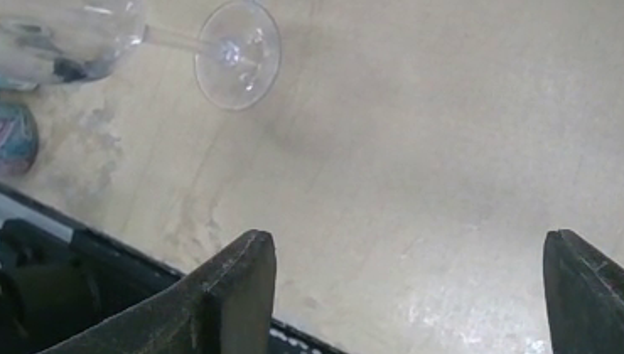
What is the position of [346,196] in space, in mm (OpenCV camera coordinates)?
(21, 11, 415)

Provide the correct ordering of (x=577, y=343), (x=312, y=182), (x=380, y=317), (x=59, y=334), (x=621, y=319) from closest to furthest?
(x=621, y=319), (x=577, y=343), (x=380, y=317), (x=312, y=182), (x=59, y=334)

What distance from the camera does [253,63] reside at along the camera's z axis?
1.503 ft

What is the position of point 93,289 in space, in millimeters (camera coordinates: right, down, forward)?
(-142, 74, 511)

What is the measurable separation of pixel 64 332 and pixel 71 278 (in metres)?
0.038

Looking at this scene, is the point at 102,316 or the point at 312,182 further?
the point at 102,316

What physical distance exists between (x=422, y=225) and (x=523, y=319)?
73 mm

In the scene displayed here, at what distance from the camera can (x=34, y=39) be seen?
1.085 ft

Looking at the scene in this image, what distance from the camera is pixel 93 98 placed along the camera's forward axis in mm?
547

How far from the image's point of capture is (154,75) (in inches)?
20.08

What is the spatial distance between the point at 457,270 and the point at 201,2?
0.802 feet

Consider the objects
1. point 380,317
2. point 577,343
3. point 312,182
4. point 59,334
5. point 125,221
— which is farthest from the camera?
point 125,221

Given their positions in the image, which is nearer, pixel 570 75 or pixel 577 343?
pixel 577 343

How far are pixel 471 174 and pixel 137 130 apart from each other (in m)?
0.250

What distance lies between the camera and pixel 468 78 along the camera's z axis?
372mm

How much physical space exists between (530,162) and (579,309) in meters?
0.248

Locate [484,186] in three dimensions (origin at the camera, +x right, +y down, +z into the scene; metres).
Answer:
(0.089, 0.005, 0.365)

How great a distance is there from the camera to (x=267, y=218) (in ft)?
1.473

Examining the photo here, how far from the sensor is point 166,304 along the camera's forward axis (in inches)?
4.25

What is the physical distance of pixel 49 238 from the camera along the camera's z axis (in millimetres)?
561

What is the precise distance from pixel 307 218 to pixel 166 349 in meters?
0.342

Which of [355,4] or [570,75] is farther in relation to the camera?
[355,4]

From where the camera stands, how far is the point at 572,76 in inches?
13.34
